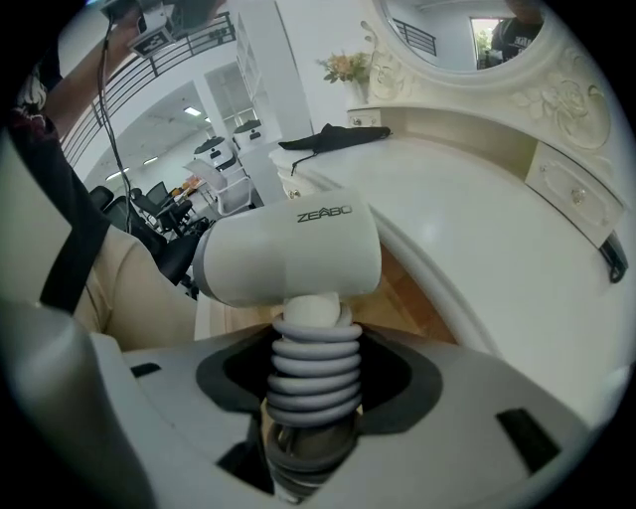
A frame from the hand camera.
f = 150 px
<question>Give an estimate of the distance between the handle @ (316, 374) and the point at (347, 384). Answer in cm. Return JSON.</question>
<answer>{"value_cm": 1.9}</answer>
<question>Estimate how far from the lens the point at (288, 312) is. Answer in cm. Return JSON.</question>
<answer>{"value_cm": 7.8}</answer>
